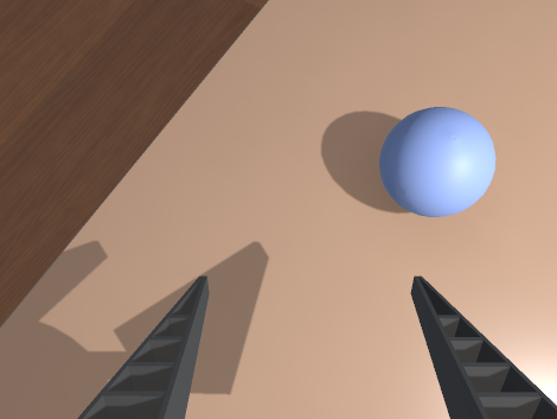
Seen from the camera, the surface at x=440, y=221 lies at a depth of 27.9 cm.
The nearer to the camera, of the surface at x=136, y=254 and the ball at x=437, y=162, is the ball at x=437, y=162.
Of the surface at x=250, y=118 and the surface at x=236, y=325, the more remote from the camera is the surface at x=250, y=118.
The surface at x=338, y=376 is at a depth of 25.3 cm.
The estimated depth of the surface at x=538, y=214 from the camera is 27.7 cm.
